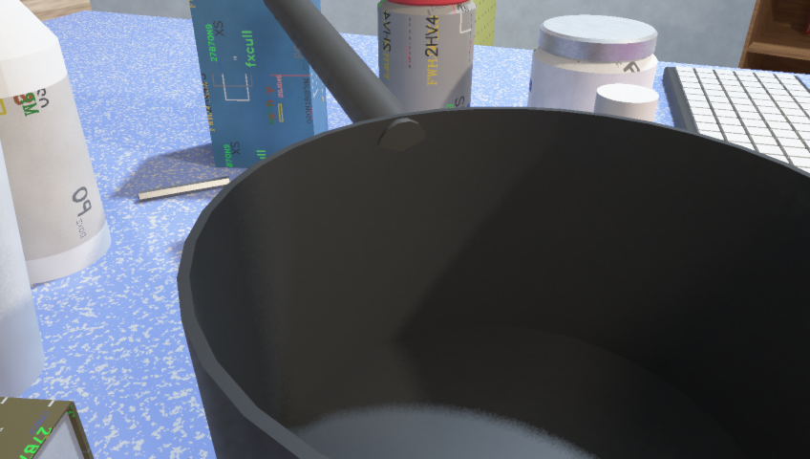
distance from the point at (196, 273) to the point at (463, 255) (cm) = 15.3
the point at (309, 433) depth estimate (cm) = 25.6
farther target (the point at (463, 255), the point at (752, 129)) = point at (752, 129)
the point at (45, 6)-the point at (664, 323) closer to camera = point at (664, 323)
lens-to-point at (577, 446) distance (cm) = 25.1
distance from the point at (752, 129) to the point at (309, 433) (cm) = 43.9
lens-to-point at (196, 273) distance (cm) = 16.7
line length the point at (577, 446) to the point at (664, 323) (cm) = 6.7
